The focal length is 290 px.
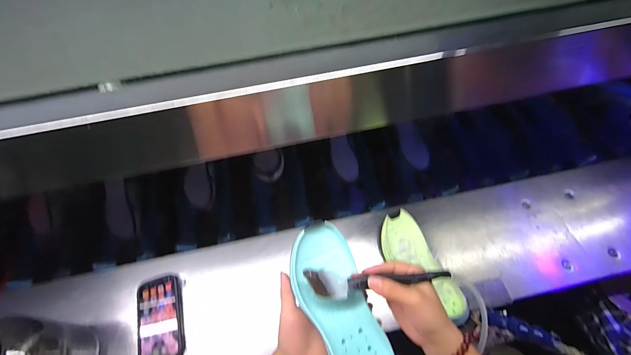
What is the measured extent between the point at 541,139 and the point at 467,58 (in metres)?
0.30

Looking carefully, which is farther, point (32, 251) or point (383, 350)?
point (32, 251)

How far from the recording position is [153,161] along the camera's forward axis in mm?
725

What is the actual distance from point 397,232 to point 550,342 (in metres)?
0.28

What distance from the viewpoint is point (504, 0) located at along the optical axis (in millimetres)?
359

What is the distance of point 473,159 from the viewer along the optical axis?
0.83 meters

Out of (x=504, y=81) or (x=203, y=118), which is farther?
(x=504, y=81)

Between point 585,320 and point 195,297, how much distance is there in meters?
0.95

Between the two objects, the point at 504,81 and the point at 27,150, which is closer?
the point at 27,150

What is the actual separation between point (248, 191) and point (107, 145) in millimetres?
325

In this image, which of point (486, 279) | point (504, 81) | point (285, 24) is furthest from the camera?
point (504, 81)

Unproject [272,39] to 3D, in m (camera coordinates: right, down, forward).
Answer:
(-0.050, -0.162, 0.343)

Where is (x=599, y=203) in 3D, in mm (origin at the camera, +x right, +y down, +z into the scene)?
(658, 60, 674)

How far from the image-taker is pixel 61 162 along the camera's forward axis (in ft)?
1.83

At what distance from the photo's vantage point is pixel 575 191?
686mm

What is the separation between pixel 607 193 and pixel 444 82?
1.585 ft

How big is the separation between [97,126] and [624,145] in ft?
4.42

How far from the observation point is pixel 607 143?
84.5cm

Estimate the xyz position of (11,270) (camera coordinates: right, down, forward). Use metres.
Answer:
(-0.724, 0.222, 0.692)

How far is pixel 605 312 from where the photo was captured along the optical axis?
690mm

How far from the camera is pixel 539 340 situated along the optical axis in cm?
42.4

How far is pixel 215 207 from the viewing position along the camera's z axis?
74.2 cm

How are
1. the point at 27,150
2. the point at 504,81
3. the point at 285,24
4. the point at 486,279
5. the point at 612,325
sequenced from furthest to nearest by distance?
the point at 504,81 > the point at 612,325 > the point at 486,279 > the point at 27,150 > the point at 285,24
